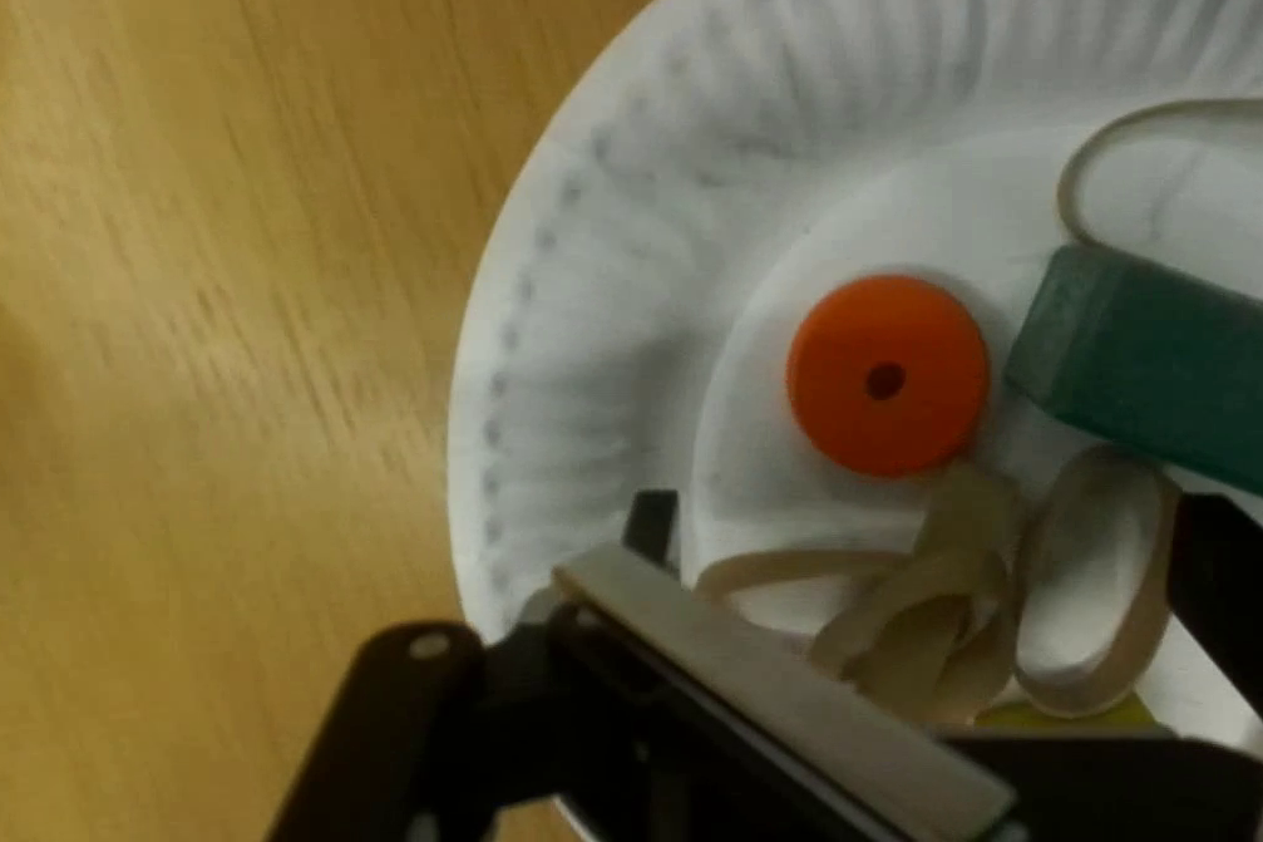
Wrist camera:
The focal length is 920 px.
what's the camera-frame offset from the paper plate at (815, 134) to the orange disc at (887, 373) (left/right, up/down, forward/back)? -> Right by 0.6 inches, down by 1.8 inches and forward by 0.2 inches.
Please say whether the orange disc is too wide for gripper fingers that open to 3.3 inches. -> No.
